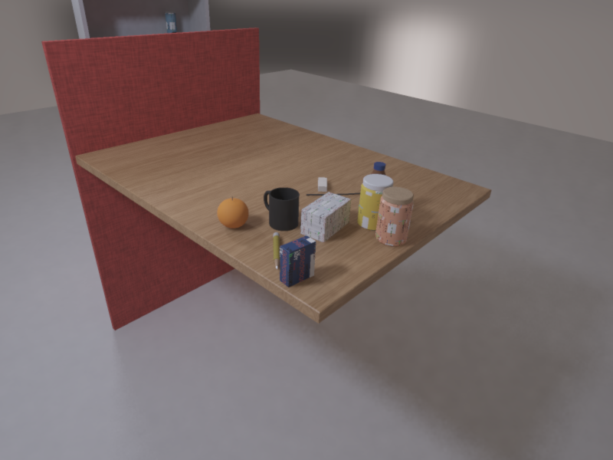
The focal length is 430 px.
Between the box located at column 297, row 261 and the jar located at column 372, row 199, which is nearer the lens?
the box
Say which is nearer to the lens: the mug located at column 283, row 209 or the point at column 132, row 221.
the mug located at column 283, row 209
Am I right that the point at column 277, row 190 is closer to the camera than the point at column 129, row 356, or not?
yes
is the point at column 283, row 421 further away than 300 cm from cam
no
Estimate depth: the point at column 237, row 220.
105.1 cm
Depth estimate for the point at column 383, row 221, please.
101.9 cm
For this image, is the point at column 391, row 343 less than 300 cm away from the camera?
yes
